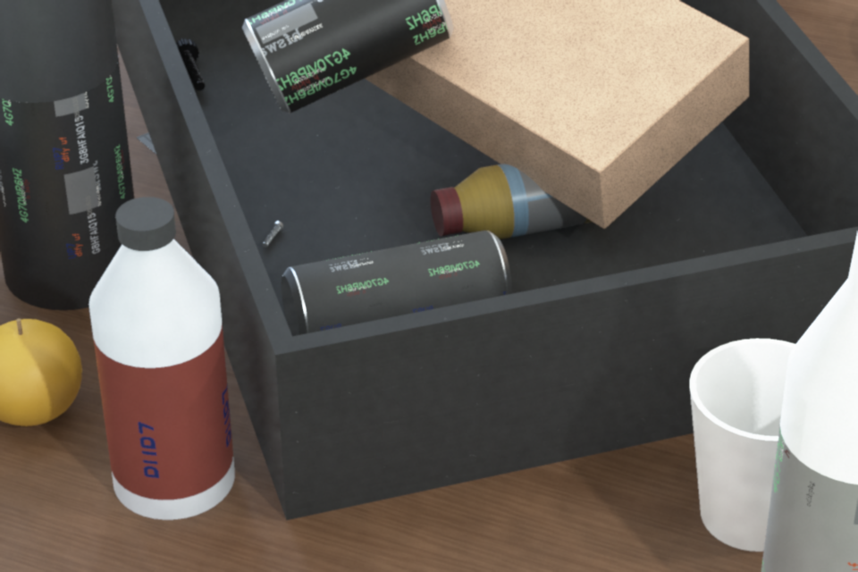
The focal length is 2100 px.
The z-distance from the camera to point (x=745, y=75) is 1.36 m.
The estimated depth of point (x=529, y=113) from the camera is 1.32 m.
A string stretched from the bottle at (x=162, y=370) to the box at (x=578, y=90) would measure 0.36 m.
From the viewpoint of this photo, the box at (x=578, y=90) is 1.32 m away.
Checking the bolt at (x=189, y=62) against the bottle at (x=162, y=370), the one with less depth is the bottle.
The image puts point (x=107, y=183) at a depth of 1.28 m.
Between point (x=781, y=15) and point (x=359, y=466), the one that lies farther from the camera is point (x=781, y=15).
The image puts point (x=174, y=418) at a depth of 1.13 m.
